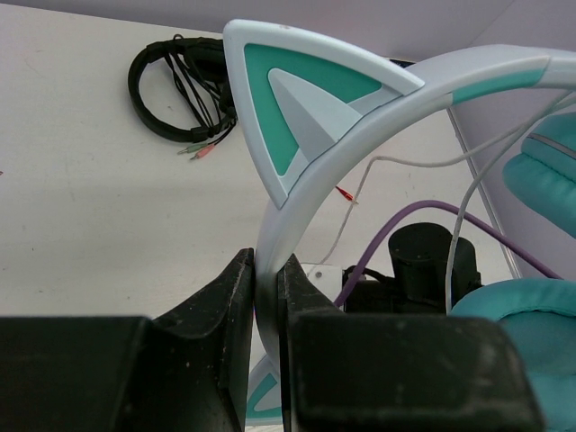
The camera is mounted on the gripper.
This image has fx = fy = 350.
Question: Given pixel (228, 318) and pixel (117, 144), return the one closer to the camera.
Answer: Pixel (228, 318).

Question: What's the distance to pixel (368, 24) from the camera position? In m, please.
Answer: 0.684 metres.

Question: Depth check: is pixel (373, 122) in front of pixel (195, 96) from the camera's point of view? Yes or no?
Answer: Yes.

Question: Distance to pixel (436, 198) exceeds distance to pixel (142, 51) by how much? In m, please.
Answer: 0.154 metres.

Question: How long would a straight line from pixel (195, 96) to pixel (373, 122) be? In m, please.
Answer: 0.507 metres.

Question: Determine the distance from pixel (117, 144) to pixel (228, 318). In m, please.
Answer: 0.488 metres.

